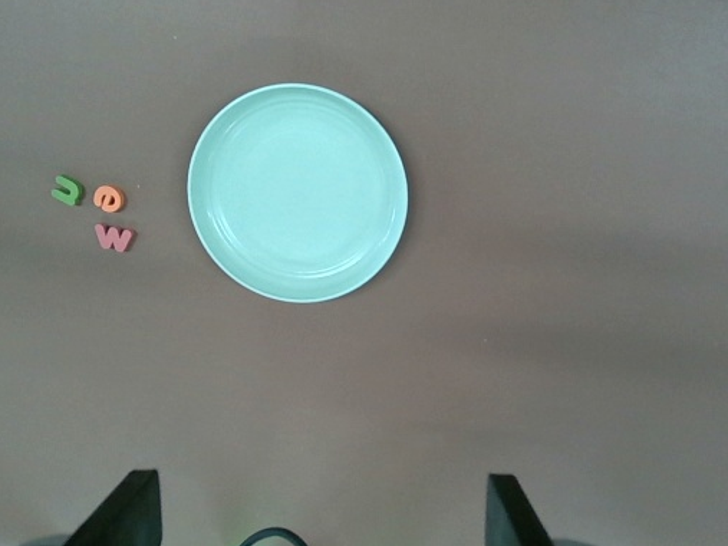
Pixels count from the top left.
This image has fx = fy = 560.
The range from the camera to pixel x=493, y=265 is 21.2 in.
Comparing pixel x=585, y=76 with pixel x=262, y=407, the nearer to the camera is pixel x=585, y=76.
The estimated distance from pixel x=262, y=407 to pixel x=585, y=76 is 17.9 in.
From where the picture was taken, pixel x=451, y=119 is about 19.6 in away.
Along the camera's viewing axis, pixel x=76, y=244 is 21.8 in out.
The direct distance between pixel x=420, y=236 and pixel x=451, y=119 works out to 4.3 in.
